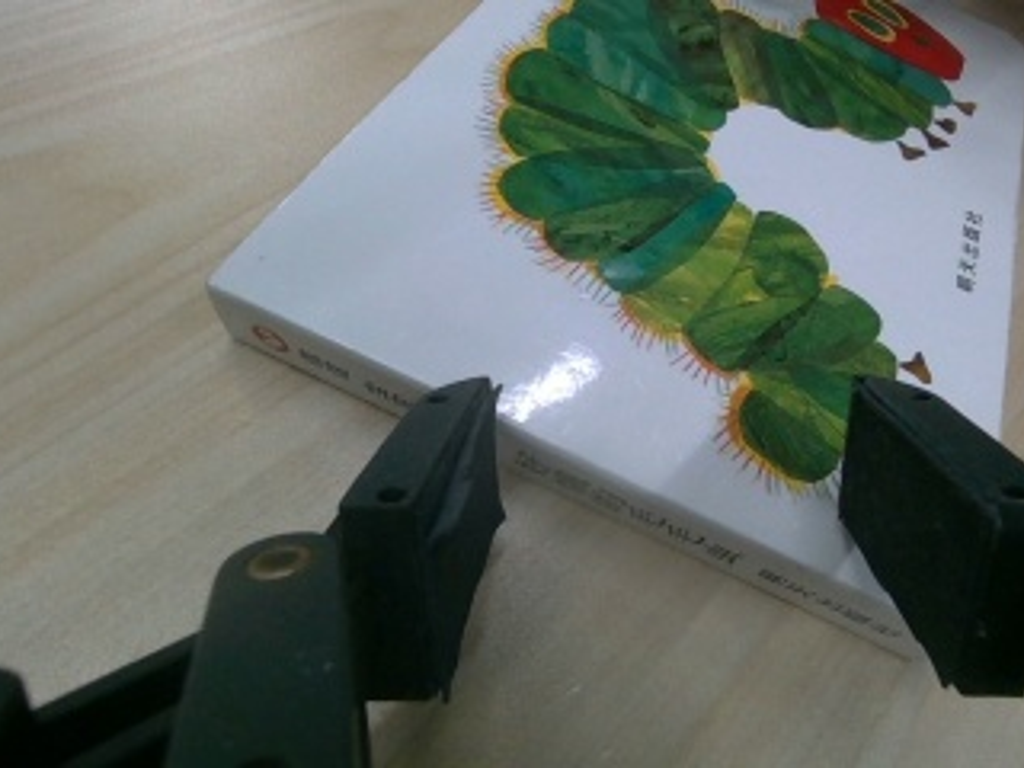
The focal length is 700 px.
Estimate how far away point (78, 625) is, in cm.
9.3
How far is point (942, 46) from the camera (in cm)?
19.4
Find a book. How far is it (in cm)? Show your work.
Location: (657, 216)
Edge pixels: (402, 84), (1004, 367)
Span in pixels = sqrt((1004 - 402)^2 + (367 - 84)^2) = 665 px
Real span: about 11.8 cm
Depth = focal length * real span / span in pixels = 700 * 11.8 / 665 = 12.4 cm
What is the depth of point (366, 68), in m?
0.153
